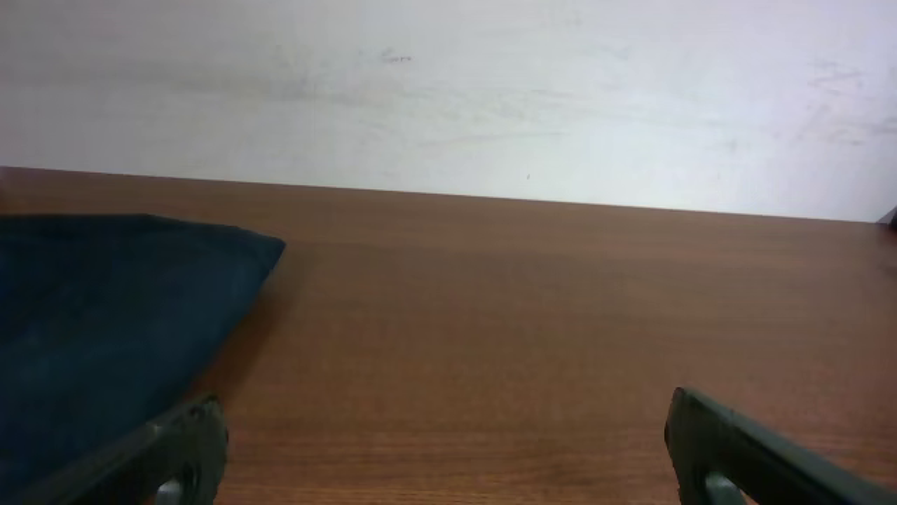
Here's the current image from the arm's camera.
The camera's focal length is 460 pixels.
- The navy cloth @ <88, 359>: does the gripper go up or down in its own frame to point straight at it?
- down
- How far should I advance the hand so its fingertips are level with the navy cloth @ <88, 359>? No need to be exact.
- 13 centimeters
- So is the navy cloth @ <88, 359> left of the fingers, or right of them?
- left
